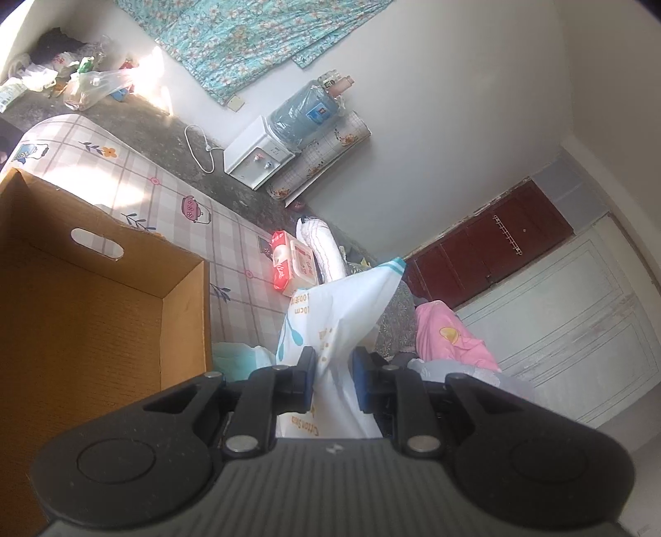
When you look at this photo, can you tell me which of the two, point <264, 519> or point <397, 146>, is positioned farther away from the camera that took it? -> Point <397, 146>
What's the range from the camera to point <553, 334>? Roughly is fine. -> 2.2 m
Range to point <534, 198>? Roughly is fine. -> 2.6 m
